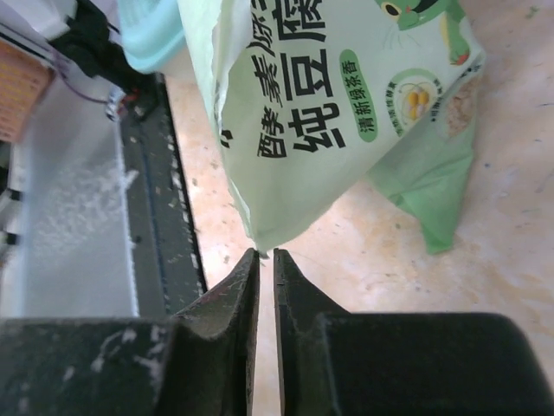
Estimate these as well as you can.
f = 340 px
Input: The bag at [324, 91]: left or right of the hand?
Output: I'm going with right.
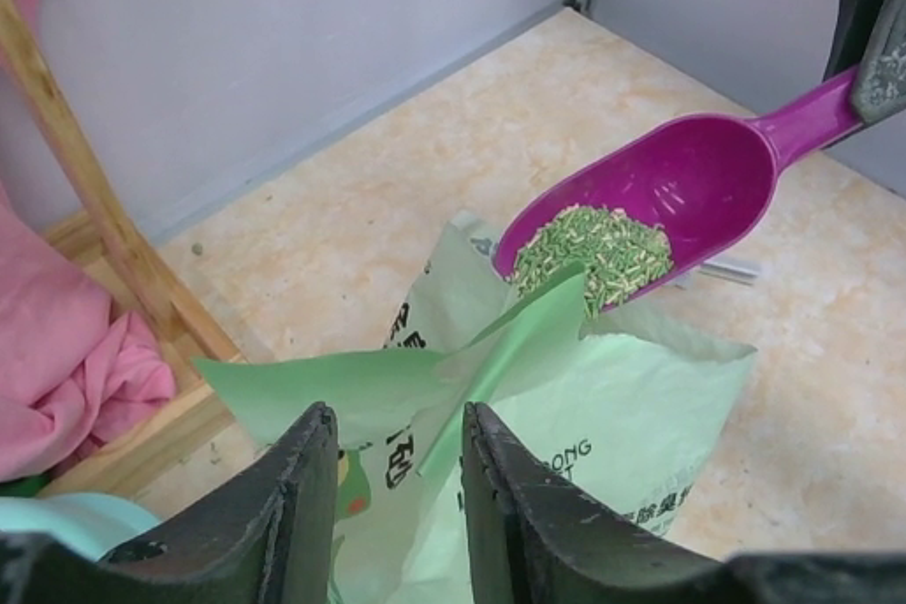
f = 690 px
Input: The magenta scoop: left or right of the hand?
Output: I'm going with right.
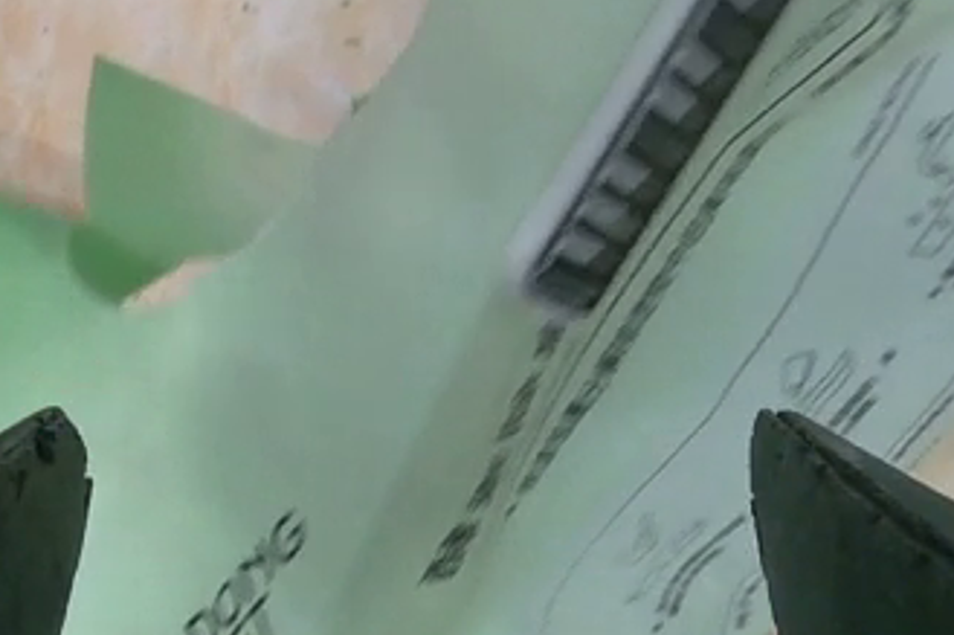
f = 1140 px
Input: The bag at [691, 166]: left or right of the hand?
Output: I'm going with right.
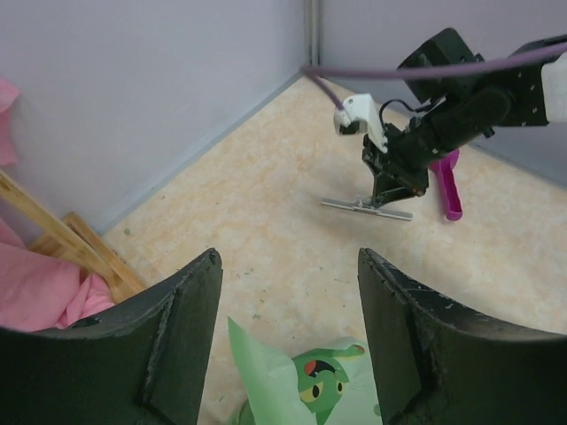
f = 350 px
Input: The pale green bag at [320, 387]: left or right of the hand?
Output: I'm going with right.
